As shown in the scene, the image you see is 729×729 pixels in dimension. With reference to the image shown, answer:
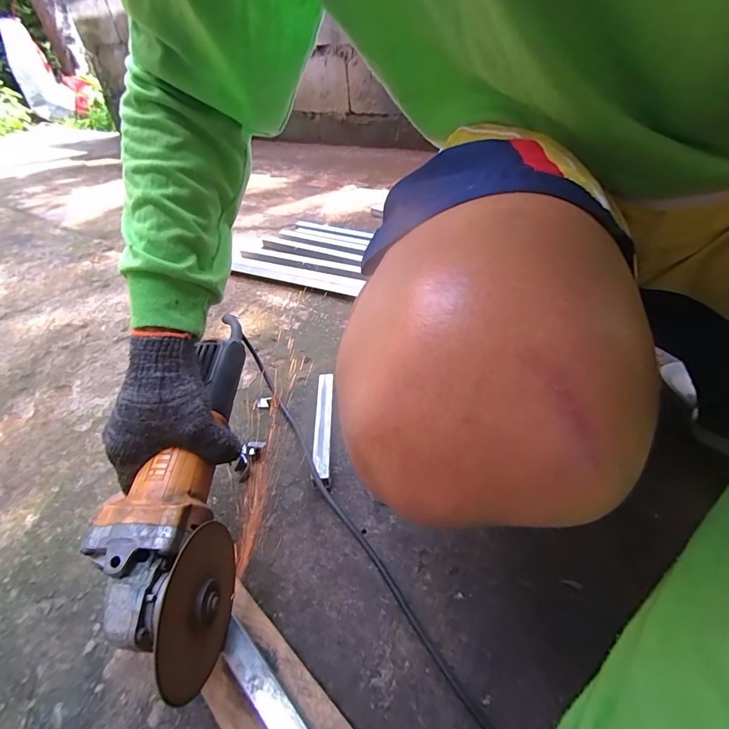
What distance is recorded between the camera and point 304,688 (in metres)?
0.275

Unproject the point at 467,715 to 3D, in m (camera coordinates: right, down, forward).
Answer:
(0.074, 0.251, 0.269)

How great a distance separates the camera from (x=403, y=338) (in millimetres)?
113

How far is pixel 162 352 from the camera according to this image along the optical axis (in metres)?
0.297

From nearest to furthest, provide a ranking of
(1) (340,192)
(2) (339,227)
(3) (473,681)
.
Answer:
(3) (473,681) → (2) (339,227) → (1) (340,192)

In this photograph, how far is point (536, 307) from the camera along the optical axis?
102 mm

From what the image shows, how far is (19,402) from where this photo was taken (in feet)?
1.852

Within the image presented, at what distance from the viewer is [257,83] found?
276 millimetres

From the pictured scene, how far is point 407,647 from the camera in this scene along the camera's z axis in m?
0.302

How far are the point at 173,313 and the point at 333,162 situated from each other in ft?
4.570

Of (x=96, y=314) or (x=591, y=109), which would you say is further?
(x=96, y=314)

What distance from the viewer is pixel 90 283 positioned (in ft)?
2.784

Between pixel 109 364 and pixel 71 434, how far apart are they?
143mm

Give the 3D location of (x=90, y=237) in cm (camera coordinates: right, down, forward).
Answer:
(-78.5, -36.4, 107.8)

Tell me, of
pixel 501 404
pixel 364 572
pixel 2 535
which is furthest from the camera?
pixel 2 535

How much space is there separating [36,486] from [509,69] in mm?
612

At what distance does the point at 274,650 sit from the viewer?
294 millimetres

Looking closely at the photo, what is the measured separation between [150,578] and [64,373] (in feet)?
1.697

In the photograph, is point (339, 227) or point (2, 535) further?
point (339, 227)

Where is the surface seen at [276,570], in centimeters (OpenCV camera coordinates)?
(-8.3, 19.5, 35.5)

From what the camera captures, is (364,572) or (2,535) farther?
(2,535)

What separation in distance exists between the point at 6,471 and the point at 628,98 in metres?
0.692

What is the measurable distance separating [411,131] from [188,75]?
148.6cm
